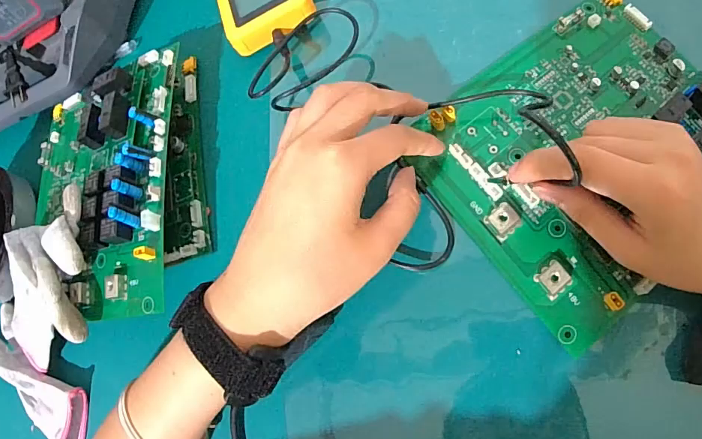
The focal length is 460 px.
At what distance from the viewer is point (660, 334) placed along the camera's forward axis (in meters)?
0.212

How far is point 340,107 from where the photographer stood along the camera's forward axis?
228mm

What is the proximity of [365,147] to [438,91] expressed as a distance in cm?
11.1

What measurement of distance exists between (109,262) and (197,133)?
0.119 metres

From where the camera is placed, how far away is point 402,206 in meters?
0.229

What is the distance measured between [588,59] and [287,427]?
311 mm

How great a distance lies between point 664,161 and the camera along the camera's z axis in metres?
0.160

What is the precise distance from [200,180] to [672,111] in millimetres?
321

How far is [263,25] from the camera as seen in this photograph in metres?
0.320

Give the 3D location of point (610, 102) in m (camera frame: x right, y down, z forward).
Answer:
(0.166, -0.076, 0.257)

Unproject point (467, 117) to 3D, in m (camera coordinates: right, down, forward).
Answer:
(0.073, -0.065, 0.280)

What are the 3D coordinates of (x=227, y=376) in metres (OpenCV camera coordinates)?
(-0.057, 0.070, 0.195)

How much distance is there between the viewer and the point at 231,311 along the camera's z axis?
20.5 centimetres

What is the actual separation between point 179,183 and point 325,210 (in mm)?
165

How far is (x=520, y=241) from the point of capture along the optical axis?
0.253 meters

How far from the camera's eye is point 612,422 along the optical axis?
0.698ft

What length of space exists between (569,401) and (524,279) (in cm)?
7.7

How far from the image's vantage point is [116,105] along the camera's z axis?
1.049 ft
